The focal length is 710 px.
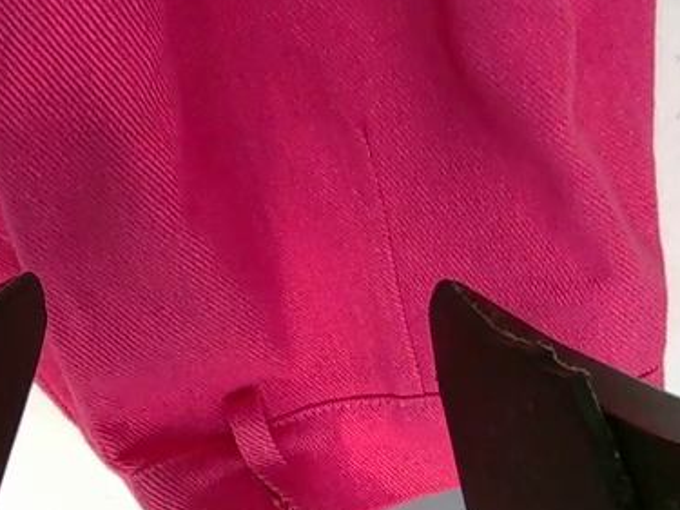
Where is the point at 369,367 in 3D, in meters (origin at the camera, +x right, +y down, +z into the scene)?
(0.008, 0.034, 0.221)

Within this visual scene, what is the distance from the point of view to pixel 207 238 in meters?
0.176

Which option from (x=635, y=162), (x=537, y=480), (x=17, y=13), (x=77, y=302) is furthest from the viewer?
(x=635, y=162)

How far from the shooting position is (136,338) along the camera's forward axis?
177 millimetres

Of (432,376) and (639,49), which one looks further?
(432,376)

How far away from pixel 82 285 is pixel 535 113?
0.376 ft

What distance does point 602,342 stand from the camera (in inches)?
8.04

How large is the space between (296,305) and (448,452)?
71mm

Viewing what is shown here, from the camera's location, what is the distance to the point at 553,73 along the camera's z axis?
16.5 centimetres

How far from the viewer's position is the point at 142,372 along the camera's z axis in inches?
7.25

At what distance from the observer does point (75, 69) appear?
5.51 inches

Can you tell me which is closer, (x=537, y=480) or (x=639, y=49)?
(x=537, y=480)

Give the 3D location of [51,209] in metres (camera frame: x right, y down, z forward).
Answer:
(-0.065, -0.010, 0.153)

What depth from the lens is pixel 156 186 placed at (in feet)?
0.525

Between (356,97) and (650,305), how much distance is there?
9.7 cm

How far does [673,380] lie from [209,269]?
18.1cm

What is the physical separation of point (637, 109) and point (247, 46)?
10.2 cm

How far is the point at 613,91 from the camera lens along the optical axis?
0.611 feet

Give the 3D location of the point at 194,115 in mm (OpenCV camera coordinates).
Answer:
(-37, -35, 176)

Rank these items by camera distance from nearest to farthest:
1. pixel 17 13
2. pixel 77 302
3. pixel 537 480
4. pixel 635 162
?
pixel 537 480 → pixel 17 13 → pixel 77 302 → pixel 635 162

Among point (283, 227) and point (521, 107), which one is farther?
point (283, 227)

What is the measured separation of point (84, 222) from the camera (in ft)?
0.516

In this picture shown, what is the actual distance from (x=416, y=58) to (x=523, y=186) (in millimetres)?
42
